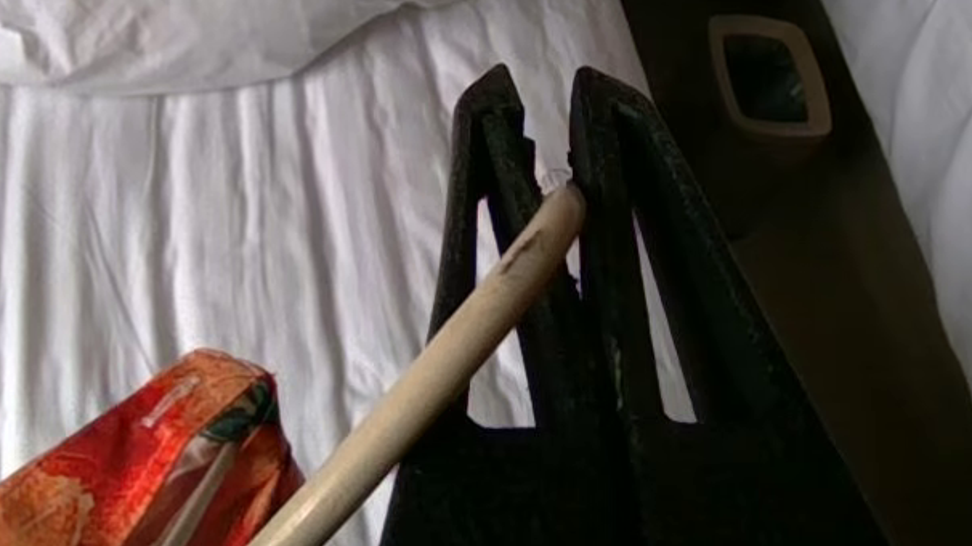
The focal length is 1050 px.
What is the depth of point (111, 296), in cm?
80.5
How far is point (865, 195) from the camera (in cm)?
173.6
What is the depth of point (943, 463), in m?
1.51
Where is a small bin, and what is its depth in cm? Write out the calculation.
Position in the image: (772, 130)
Edge pixels: (761, 216), (772, 20)
Apparent size = sqrt((772 - 761)^2 + (216 - 20)^2) = 196 px
Actual size ≈ 29.3 cm
Depth = focal length * actual size / apparent size = 1050 * 29.3 / 196 = 157.0 cm
